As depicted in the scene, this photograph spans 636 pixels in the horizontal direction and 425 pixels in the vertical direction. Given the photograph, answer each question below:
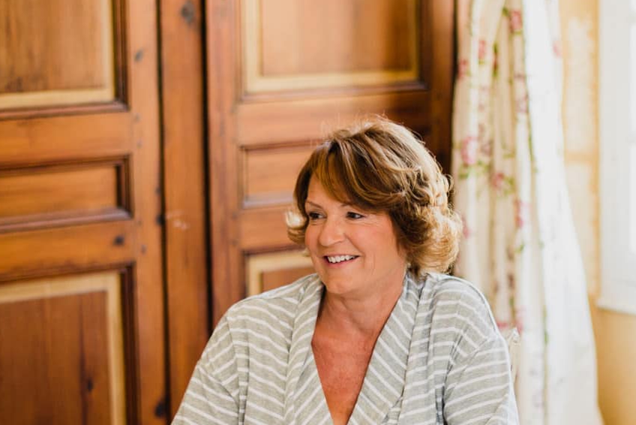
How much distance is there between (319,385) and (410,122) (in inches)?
59.7

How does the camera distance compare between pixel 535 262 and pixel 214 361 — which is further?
pixel 535 262

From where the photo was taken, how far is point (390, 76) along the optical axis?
3514 millimetres

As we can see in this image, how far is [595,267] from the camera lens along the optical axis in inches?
145

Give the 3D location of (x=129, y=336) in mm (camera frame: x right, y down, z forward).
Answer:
(-477, 312, 3189)

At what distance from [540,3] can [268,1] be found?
2.37ft

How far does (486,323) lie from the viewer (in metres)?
2.22

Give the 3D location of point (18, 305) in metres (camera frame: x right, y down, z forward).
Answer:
(-0.73, 0.23, 3.04)

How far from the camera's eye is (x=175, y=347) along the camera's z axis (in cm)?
325

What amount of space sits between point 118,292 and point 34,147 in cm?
43

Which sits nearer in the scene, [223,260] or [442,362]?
[442,362]

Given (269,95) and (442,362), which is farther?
(269,95)

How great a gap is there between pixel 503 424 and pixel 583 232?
163 cm

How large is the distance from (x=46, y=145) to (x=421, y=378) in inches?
50.5

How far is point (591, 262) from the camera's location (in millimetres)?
3691

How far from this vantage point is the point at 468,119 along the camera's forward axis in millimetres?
3478

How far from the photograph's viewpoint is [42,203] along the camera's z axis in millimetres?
3063

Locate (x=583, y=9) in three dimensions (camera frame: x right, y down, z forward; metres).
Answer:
(0.75, -0.57, 3.65)

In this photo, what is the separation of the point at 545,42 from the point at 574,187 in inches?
18.2

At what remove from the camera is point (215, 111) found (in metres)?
3.24

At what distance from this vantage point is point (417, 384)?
2.17m
